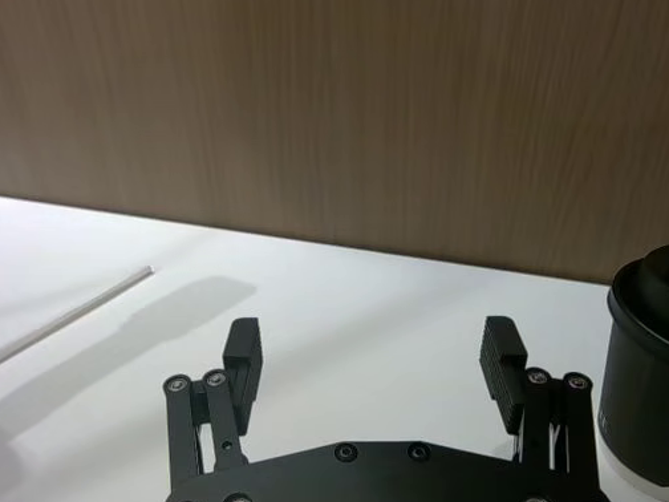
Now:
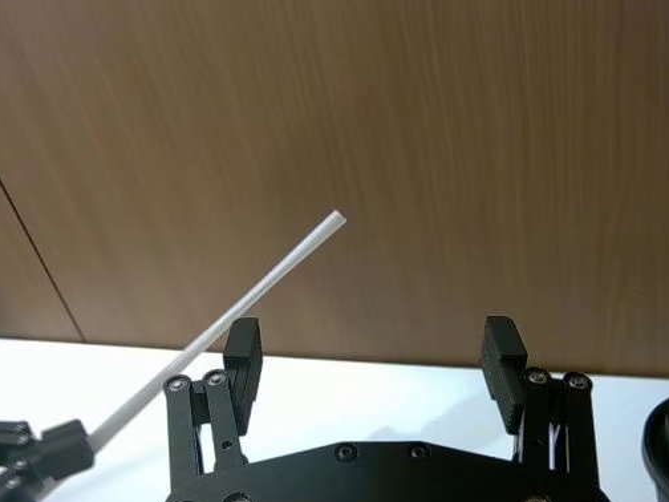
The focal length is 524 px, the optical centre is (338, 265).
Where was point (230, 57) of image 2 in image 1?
out of view
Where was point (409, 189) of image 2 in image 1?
[383, 40]
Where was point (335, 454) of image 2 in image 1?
on the gripper
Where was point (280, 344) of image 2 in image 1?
[201, 213]
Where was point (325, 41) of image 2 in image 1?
out of view
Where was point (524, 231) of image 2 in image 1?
[497, 106]
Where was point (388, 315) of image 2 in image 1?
[332, 190]
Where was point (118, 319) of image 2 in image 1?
[14, 170]
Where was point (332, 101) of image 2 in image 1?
out of view
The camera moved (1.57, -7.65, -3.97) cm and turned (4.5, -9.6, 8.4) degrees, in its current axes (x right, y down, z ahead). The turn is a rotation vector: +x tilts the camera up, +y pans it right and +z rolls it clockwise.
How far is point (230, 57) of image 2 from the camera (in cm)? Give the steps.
In image 1: out of view, so can't triangulate
Depth by eye: about 40.7 cm
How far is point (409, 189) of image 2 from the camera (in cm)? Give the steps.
In image 1: (383, 40)
Lens distortion: small
With the camera's turn undone = (383, 40) rotated by (-4.5, 9.6, -8.4) degrees = (440, 72)
Parallax in y = 72 - 189 = -117 px
Pixels from centre = 72 - 265 = -193 px
Depth = (focal length * move down - pixels from centre * move ahead) / parallax = (524 * (-7.65) - (-193) * (-3.97)) / (-117) = (-4008.6 - 766.21) / (-117) = -4774.81 / (-117) = 40.8 cm
